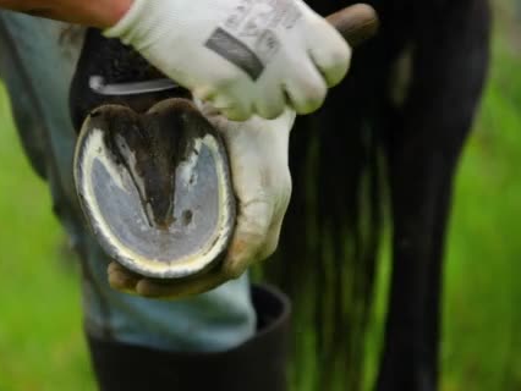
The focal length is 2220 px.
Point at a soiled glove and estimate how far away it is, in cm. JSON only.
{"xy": [252, 208], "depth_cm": 167.1}
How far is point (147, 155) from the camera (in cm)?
174.2
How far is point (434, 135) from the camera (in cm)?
208.2
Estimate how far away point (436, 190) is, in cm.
210.0
